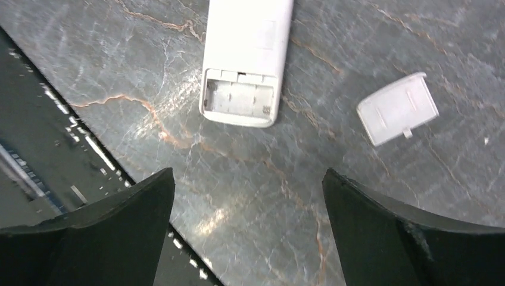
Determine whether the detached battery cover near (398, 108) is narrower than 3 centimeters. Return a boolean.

false

